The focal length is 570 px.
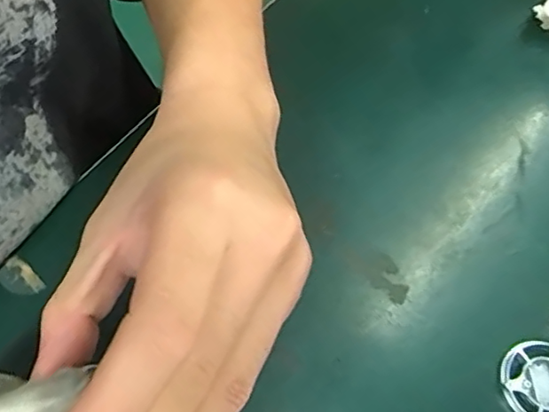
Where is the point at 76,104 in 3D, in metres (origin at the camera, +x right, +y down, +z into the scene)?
(-0.112, -0.058, 0.312)

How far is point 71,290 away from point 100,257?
15mm

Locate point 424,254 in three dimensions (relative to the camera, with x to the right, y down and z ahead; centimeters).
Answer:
(8.0, 2.6, 31.8)

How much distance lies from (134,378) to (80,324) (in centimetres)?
5.2

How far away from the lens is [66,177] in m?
0.310

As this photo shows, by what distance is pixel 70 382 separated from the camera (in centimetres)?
16.3

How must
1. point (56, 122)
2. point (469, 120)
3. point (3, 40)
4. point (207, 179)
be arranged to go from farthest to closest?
point (469, 120), point (56, 122), point (3, 40), point (207, 179)

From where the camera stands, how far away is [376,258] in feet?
1.032

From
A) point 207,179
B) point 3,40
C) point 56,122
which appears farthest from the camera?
point 56,122

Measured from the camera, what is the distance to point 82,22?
0.907 feet

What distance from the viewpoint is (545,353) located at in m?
0.295

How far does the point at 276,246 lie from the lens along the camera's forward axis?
0.170m

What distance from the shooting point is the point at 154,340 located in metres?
0.140

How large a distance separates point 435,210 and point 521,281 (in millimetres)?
59

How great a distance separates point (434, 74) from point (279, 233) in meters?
0.242

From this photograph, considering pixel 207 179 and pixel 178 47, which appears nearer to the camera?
pixel 207 179

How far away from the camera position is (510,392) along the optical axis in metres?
0.288

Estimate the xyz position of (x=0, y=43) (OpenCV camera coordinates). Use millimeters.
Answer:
(-115, -68, 226)

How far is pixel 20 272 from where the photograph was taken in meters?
0.303

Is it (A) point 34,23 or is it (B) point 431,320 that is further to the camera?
(B) point 431,320

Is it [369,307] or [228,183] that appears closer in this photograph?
[228,183]

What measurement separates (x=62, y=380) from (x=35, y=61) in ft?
0.512
